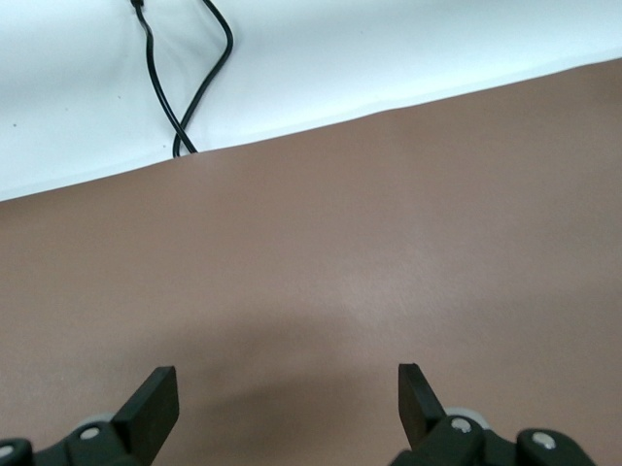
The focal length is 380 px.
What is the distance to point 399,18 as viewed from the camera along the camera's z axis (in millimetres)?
375

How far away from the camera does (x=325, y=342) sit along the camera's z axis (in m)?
0.30

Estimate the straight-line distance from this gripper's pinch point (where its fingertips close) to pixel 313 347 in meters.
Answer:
0.14

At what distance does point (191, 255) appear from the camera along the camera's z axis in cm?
32.5

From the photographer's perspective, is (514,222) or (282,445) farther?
(514,222)

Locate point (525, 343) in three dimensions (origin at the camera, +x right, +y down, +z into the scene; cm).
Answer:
(17.0, 8.7, 29.9)

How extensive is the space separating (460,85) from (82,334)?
16.04 inches

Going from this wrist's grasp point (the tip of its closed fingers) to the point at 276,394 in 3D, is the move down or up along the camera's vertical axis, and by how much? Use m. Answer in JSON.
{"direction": "down", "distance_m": 0.067}

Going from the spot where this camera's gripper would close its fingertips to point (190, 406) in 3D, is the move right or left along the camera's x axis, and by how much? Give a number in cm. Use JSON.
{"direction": "left", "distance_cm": 8.7}

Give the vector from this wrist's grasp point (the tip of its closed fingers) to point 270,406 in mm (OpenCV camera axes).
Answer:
(-23, 76, 131)

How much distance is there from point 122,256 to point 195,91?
0.17m

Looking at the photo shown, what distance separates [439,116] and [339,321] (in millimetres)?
209

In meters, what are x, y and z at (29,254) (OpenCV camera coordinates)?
(-0.251, 0.018, 0.330)

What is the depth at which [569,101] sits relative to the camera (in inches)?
13.69

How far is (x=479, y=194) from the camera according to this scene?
0.33m

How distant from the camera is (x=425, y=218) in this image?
326 millimetres

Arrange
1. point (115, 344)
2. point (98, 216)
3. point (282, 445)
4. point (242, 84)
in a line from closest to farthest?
point (282, 445) < point (115, 344) < point (98, 216) < point (242, 84)

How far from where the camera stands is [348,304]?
0.31 m

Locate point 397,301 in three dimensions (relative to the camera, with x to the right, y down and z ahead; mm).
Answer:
(70, 55, 311)

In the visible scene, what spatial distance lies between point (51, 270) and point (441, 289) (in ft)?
1.10

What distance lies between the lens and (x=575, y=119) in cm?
34.3

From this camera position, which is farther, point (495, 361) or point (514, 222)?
point (514, 222)

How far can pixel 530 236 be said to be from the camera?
0.32m

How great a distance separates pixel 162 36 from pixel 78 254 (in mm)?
231

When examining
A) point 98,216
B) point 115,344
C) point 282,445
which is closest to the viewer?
point 282,445

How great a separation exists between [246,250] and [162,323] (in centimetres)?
9.2

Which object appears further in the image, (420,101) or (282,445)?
(420,101)
